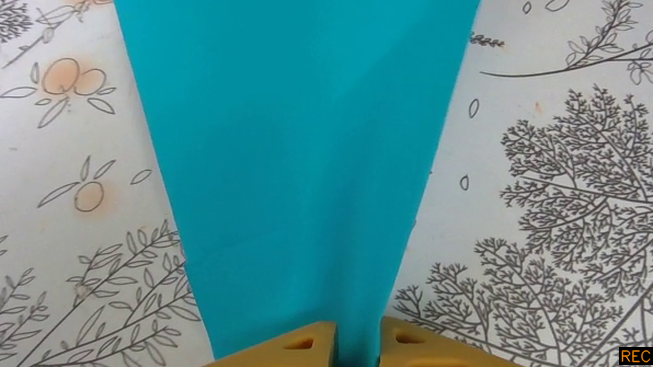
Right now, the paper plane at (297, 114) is 5.8 cm from the gripper tips.
